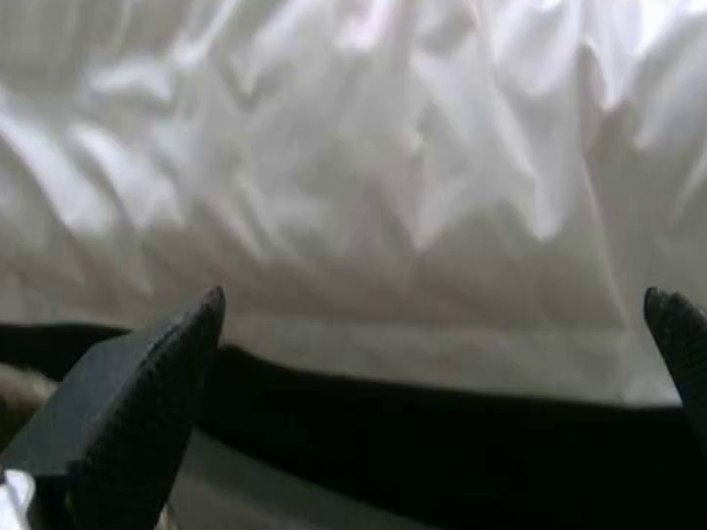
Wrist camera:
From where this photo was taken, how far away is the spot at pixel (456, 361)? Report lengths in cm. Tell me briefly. Along the camera's viewing axis, the spot at pixel (456, 361) is 30.7 centimeters out.
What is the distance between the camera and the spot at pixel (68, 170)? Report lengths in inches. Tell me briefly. Measured from the camera, the spot at pixel (68, 170) is 14.6 inches away.
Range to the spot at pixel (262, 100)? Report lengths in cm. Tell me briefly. Looking through the camera, the spot at pixel (262, 100) is about 31.5 centimeters away.
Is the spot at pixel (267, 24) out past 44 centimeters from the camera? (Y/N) N
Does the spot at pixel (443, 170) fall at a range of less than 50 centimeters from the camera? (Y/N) Y
